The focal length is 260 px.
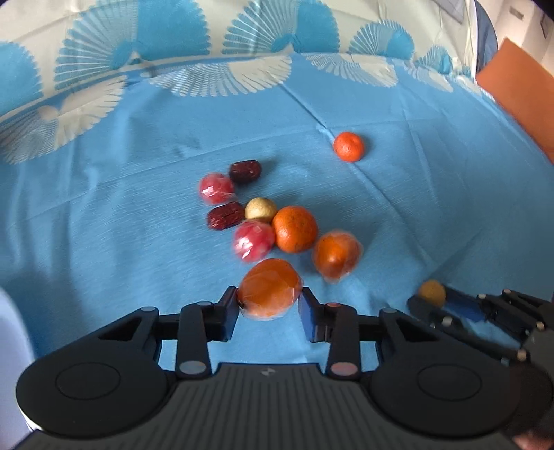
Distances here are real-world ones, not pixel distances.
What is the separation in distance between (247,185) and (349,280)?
12.8 cm

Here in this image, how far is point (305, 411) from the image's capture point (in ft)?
0.150

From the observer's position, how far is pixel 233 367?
6.1 centimetres

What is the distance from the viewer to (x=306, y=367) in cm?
6.1

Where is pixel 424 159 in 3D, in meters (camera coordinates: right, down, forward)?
(0.221, -0.102, 0.313)

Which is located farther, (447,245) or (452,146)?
(452,146)

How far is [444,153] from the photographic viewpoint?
13.18 inches

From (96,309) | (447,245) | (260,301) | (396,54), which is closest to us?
(260,301)

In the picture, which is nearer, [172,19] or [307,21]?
[172,19]

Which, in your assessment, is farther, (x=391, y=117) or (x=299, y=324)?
(x=391, y=117)

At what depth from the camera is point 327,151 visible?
11.31 inches

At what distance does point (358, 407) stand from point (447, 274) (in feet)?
0.758

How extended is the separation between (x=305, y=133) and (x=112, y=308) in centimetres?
28.1

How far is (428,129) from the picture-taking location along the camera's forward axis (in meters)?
0.367

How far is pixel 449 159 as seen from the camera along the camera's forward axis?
329 millimetres

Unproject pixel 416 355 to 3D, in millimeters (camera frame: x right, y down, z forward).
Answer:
(43, 36, 60)

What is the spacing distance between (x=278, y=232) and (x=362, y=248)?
0.082 m

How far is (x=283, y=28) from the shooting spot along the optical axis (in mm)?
389

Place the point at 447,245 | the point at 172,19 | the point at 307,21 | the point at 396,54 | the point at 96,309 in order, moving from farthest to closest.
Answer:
the point at 396,54, the point at 307,21, the point at 172,19, the point at 447,245, the point at 96,309

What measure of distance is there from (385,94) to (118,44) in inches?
19.00

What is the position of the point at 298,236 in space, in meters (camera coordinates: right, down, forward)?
(0.021, 0.005, 0.193)

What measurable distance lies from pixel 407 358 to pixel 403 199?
0.241m

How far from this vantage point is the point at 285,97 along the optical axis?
343 millimetres
